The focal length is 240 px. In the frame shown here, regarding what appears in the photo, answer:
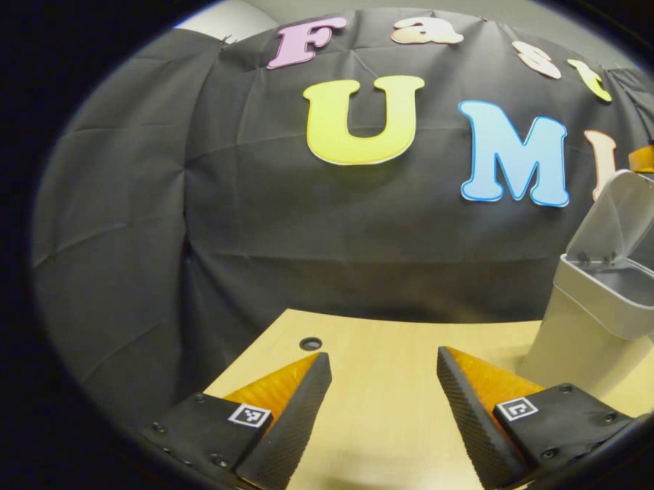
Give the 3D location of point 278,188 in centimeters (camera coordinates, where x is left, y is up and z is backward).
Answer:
(14.9, 19.1, -67.3)

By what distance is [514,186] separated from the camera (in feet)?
1.483

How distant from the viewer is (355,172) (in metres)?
0.589

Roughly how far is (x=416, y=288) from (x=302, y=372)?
555 mm

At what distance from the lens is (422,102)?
488mm

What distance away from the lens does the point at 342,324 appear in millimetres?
633

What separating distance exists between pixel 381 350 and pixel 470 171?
0.562 m

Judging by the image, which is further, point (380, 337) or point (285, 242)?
point (285, 242)

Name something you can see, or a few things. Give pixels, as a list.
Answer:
- light wooden table (379, 429)
- grey desktop bin (584, 334)

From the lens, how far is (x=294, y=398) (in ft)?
0.281

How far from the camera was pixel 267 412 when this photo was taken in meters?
0.068

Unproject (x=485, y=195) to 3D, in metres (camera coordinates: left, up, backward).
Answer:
(-0.399, 0.152, -0.487)

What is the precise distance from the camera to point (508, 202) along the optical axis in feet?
1.530

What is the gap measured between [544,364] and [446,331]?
0.316 metres

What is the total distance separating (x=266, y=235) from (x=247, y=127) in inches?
16.71

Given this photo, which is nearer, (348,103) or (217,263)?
(348,103)

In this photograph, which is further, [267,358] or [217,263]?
[217,263]

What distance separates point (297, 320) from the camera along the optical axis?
678 mm
